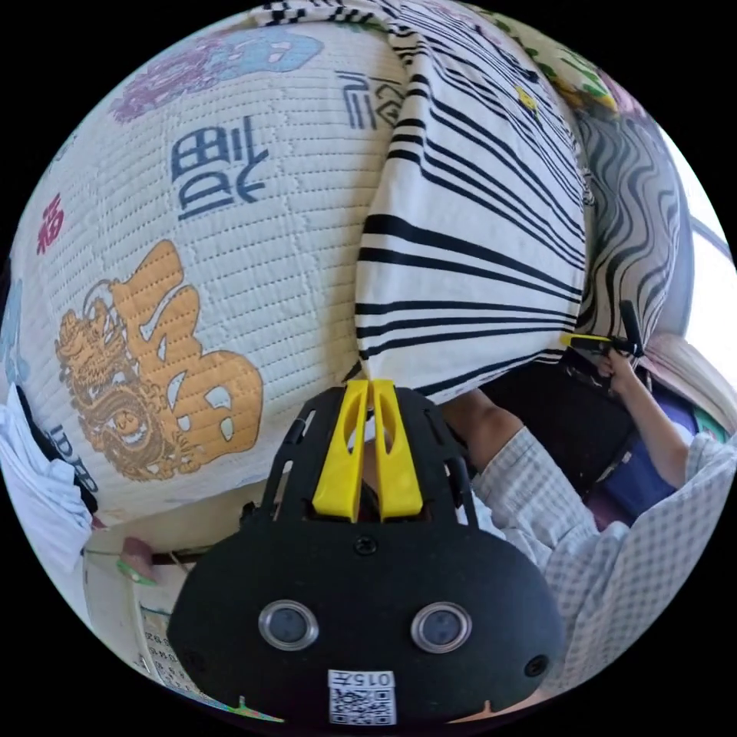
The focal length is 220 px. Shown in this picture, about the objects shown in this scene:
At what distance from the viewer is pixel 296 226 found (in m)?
0.121

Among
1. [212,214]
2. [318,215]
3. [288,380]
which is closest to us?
[212,214]

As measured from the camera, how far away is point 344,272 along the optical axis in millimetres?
152

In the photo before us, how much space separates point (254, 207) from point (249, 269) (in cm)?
4.2

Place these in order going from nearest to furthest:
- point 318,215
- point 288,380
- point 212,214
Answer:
point 212,214, point 318,215, point 288,380

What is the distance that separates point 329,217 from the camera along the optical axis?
12.7 cm

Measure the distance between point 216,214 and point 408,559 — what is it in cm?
18.9

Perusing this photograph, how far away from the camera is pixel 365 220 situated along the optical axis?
139 millimetres

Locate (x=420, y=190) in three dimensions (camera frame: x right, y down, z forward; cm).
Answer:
(3.8, -14.6, 12.9)

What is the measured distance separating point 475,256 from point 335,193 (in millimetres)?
152

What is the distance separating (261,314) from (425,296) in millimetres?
143

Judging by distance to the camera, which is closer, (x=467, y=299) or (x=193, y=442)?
(x=193, y=442)

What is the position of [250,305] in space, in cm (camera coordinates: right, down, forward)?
(-8.4, -4.9, 13.1)

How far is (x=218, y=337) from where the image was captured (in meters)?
0.129

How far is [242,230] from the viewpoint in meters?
0.106

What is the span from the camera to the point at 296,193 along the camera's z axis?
10.8cm

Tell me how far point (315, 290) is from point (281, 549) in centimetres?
15.3

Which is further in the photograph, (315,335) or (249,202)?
(315,335)

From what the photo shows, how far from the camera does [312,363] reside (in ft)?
0.568

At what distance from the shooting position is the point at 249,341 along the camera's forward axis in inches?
5.57

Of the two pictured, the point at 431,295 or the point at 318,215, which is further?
the point at 431,295

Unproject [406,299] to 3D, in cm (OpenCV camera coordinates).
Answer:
(3.1, -6.8, 18.4)

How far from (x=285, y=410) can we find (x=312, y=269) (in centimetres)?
11.7
